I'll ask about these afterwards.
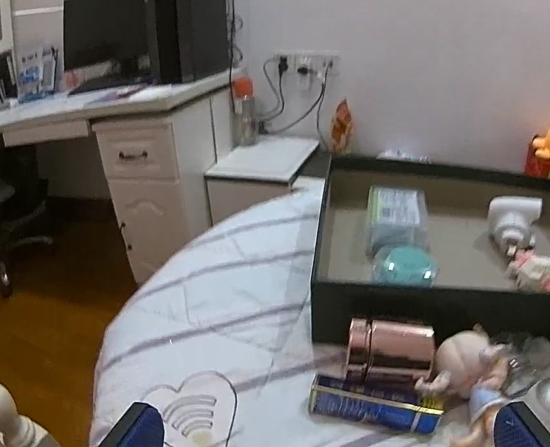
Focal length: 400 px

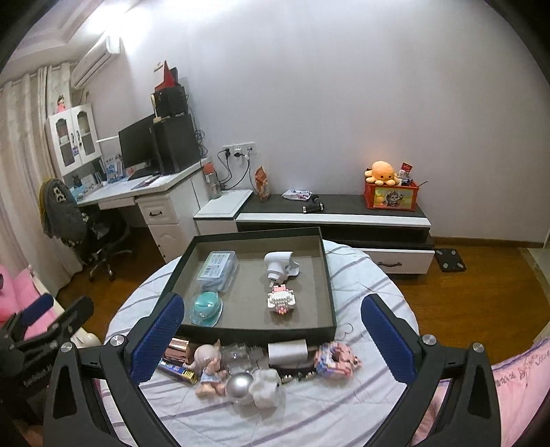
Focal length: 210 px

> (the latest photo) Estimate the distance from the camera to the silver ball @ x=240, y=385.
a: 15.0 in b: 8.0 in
b: 8.0 in
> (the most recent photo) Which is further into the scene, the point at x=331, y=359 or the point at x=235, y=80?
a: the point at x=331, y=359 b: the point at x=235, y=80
b: the point at x=235, y=80
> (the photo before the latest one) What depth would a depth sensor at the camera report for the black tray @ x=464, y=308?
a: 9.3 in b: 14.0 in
a: 9.3 in
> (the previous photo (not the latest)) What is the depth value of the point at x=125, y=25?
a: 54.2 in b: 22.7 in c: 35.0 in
a: 54.2 in
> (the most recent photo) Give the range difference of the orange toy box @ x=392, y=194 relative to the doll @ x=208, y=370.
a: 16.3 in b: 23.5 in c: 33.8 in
c: 33.8 in
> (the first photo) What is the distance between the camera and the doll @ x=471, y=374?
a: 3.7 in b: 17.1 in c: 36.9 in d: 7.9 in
d: 7.9 in
